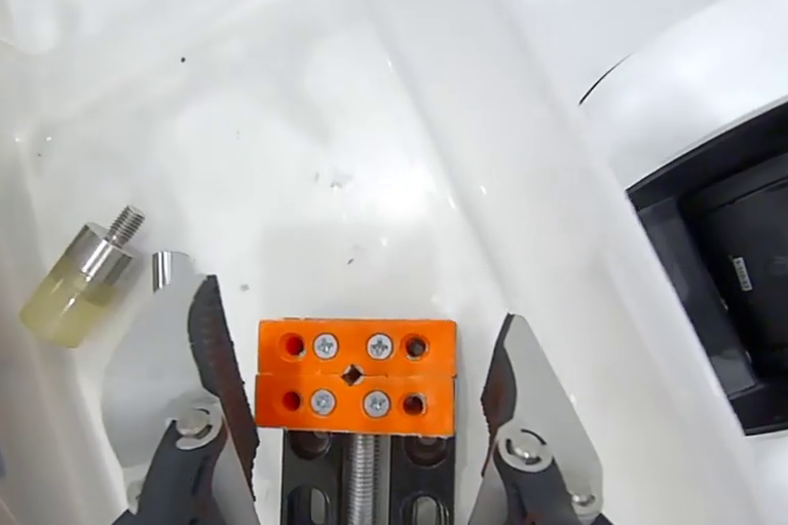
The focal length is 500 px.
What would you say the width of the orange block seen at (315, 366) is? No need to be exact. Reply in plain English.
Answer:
A gripper closing on the orange block seen at (315, 366) needs an opening of about 3 cm.
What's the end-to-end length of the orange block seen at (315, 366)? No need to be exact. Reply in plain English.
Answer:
The span of the orange block seen at (315, 366) along its longest direction is 5 cm.
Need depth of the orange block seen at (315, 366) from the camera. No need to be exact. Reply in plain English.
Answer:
Along the camera's viewing axis, the orange block seen at (315, 366) is 13 cm out.
